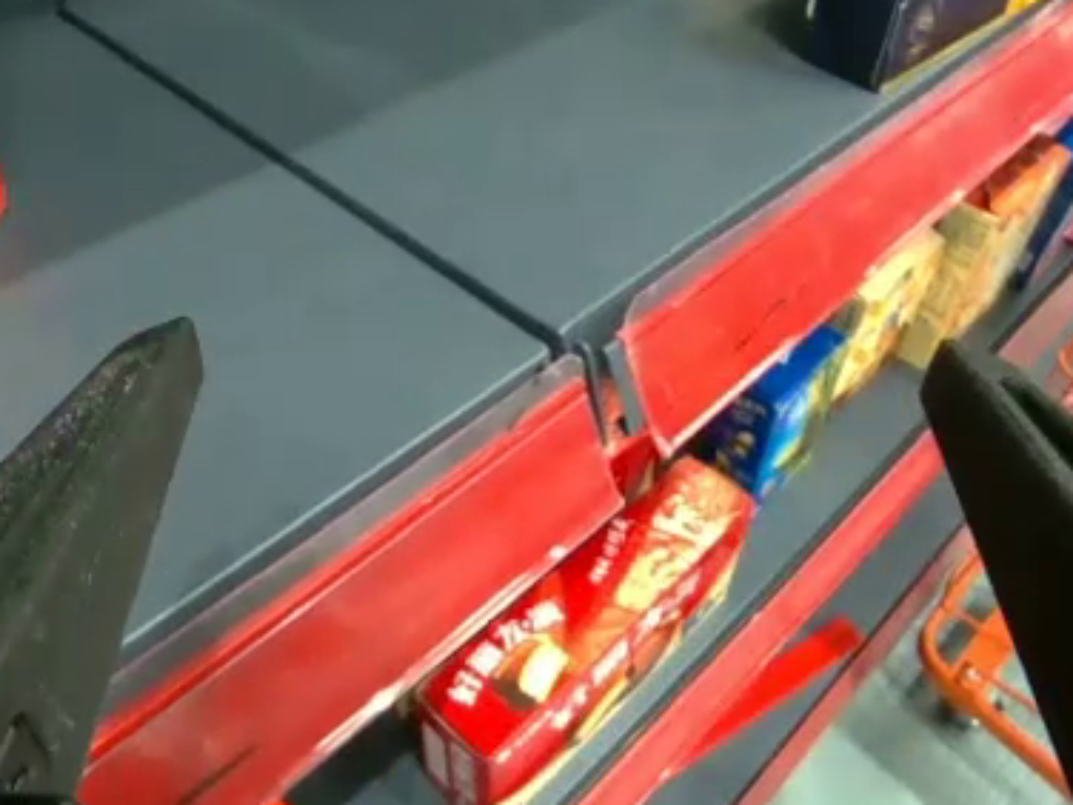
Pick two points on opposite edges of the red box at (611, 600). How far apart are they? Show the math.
Physical size: about 25.7 cm
Edge pixels: (438, 783), (727, 479)
Size in the image = sqrt((727 - 438)^2 + (783 - 479)^2) = 419 px
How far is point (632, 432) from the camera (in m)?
0.259
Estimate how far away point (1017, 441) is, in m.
0.105
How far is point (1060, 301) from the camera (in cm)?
85.8
